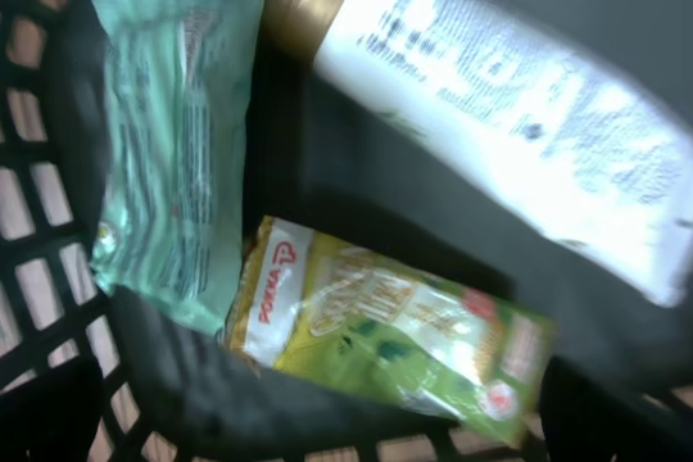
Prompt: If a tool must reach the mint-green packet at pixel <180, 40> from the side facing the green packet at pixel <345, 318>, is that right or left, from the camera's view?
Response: Right

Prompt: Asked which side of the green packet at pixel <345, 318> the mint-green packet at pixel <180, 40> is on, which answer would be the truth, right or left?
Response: Left

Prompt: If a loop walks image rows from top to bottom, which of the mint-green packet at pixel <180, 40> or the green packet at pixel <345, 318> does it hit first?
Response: The mint-green packet

